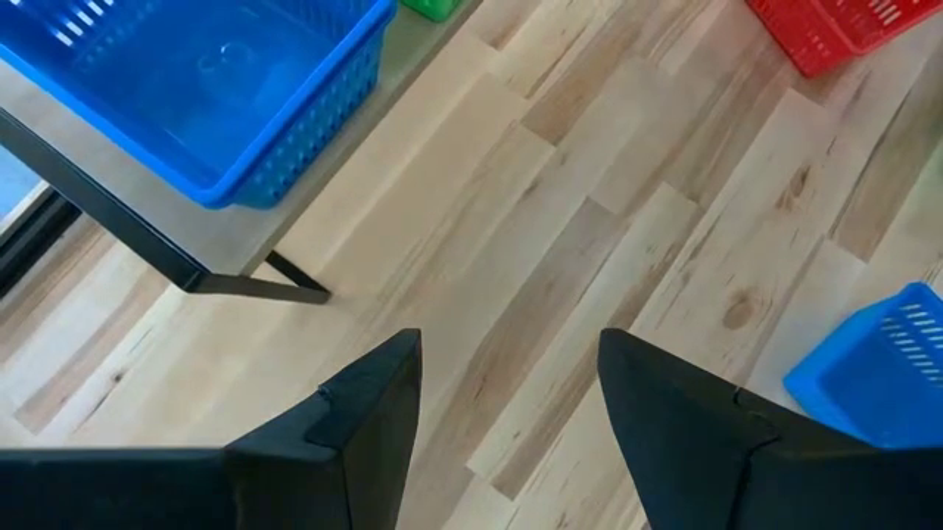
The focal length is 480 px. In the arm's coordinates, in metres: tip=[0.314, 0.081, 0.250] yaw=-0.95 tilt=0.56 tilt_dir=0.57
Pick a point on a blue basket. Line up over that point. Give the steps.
Blue basket: at (221, 83)
Going straight down, the gripper lands at: (479, 366)
Gap right in the picture ≈ -0.134 m
Gap up in the picture ≈ 0.136 m
Picture right, in the arm's axes = (cos(yaw), sin(yaw)) = (cos(-0.95), sin(-0.95)) = (0.582, -0.813)
Picture up, in the arm's axes = (-sin(yaw), cos(yaw)) = (0.813, 0.582)
Move = gap right · picture right + gap up · picture up = -0.134 · (0.582, -0.813) + 0.136 · (0.813, 0.582) = (0.033, 0.188) m
Goal = tip + move = (0.314, 0.081) + (0.033, 0.188) = (0.347, 0.269) m
Length of the move = √(0.033² + 0.188²) = 0.191 m
Already lined up (within 0.02 m)? 0.191 ≥ 0.02, so no
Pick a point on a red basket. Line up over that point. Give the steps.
Red basket: at (827, 30)
Going straight down, the gripper lands at: (479, 366)
Gap right in the picture ≈ 0.276 m
Gap up in the picture ≈ 0.262 m
Picture right, in the arm's axes = (cos(yaw), sin(yaw)) = (cos(-0.95), sin(-0.95)) = (0.582, -0.813)
Picture up, in the arm's axes = (-sin(yaw), cos(yaw)) = (0.813, 0.582)
Move = gap right · picture right + gap up · picture up = 0.276 · (0.582, -0.813) + 0.262 · (0.813, 0.582) = (0.374, -0.072) m
Goal = tip + move = (0.314, 0.081) + (0.374, -0.072) = (0.688, 0.009) m
Length of the move = √(0.374² + (-0.072)²) = 0.381 m
Already lined up (within 0.02 m)? 0.381 ≥ 0.02, so no
